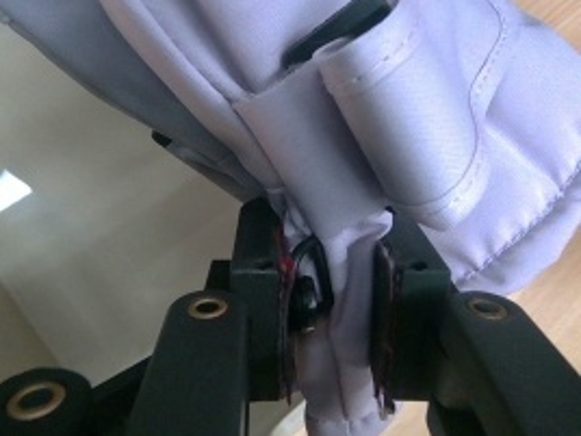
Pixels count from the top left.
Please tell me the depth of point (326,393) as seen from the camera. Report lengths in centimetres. 9.5 cm.
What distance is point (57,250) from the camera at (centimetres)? 19.4 cm.
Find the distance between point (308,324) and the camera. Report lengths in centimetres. 9.0 cm.
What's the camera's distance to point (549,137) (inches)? 4.8 in.
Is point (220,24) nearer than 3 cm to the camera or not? No.
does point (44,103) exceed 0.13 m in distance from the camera Yes.
